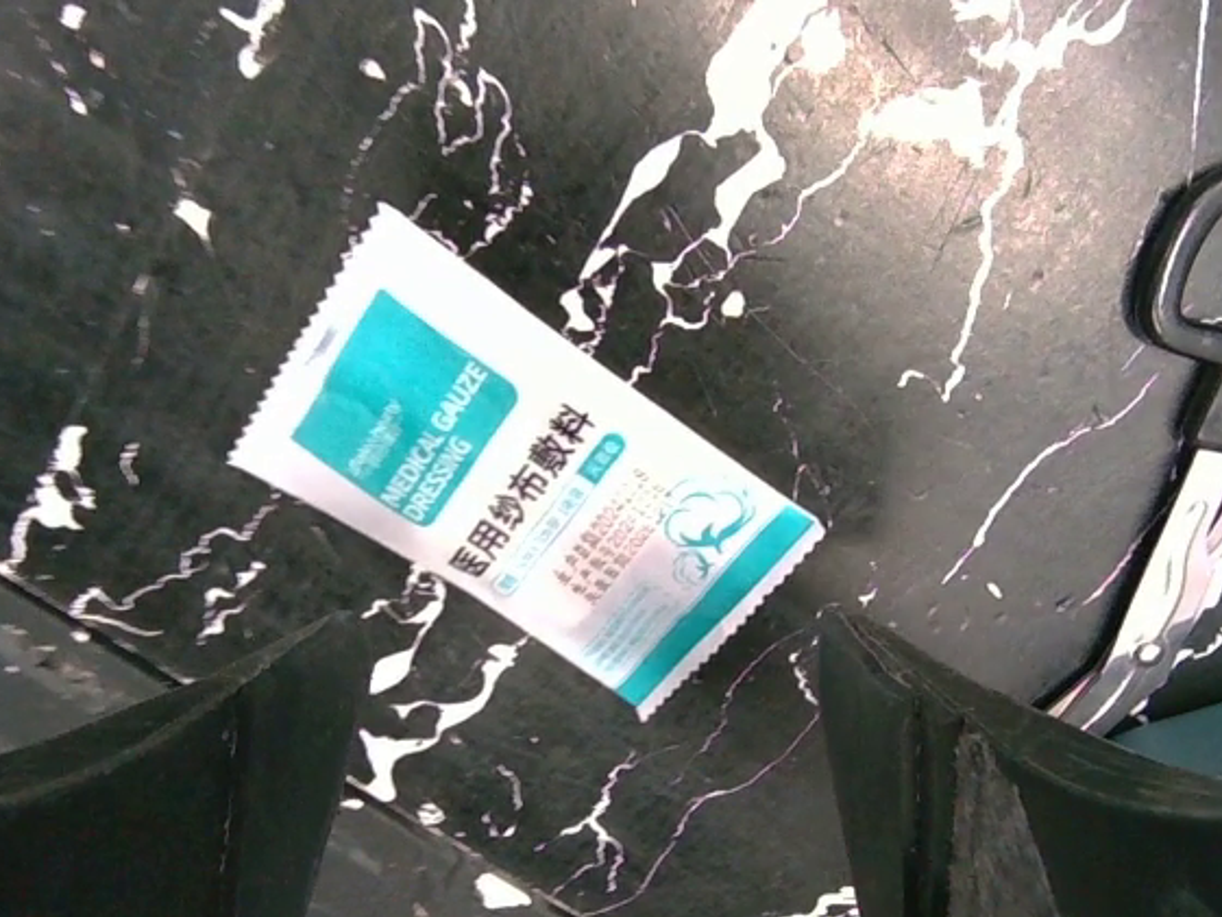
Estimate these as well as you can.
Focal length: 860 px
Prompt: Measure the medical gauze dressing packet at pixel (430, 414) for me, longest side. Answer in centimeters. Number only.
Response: 10.2

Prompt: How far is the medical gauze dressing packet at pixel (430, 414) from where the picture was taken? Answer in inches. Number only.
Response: 6.4

